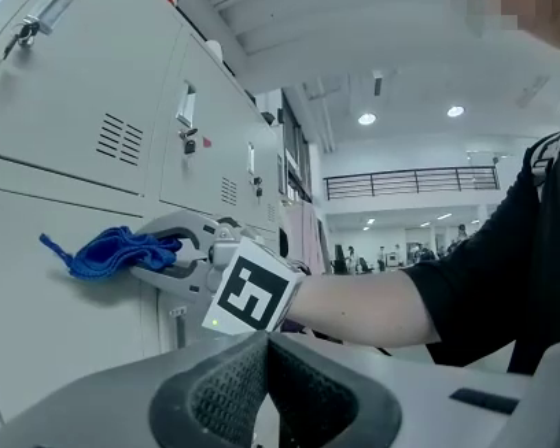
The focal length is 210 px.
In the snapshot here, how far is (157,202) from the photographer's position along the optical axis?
29.3 centimetres

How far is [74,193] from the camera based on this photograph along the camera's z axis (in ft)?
0.569

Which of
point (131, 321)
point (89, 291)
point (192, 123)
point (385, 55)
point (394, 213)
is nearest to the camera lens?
point (89, 291)

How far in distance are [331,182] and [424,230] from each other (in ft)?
9.159

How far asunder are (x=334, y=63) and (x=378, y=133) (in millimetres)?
4377

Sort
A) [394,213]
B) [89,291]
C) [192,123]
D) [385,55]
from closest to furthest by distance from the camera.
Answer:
[89,291]
[192,123]
[385,55]
[394,213]

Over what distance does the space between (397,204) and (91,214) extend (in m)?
5.554

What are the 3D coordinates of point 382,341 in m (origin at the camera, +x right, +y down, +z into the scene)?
(0.140, 0.158, 0.243)

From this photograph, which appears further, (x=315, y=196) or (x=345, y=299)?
(x=315, y=196)

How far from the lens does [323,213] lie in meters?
5.071

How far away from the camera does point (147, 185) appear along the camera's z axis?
277mm

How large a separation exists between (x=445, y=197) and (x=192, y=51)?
5.953 metres

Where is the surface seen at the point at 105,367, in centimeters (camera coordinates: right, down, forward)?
(-21.6, 17.9, 17.3)

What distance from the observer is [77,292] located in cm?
16.5

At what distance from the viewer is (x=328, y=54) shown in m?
1.268

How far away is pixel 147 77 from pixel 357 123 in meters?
5.469

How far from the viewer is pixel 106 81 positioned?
0.201 m

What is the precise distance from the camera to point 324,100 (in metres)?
4.264

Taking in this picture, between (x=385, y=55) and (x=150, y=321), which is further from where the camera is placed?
(x=385, y=55)

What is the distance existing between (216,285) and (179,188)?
0.228 meters

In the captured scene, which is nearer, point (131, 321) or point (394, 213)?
point (131, 321)

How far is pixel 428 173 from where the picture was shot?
460.4 cm

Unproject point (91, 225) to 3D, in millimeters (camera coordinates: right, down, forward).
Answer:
(-223, -1, 191)
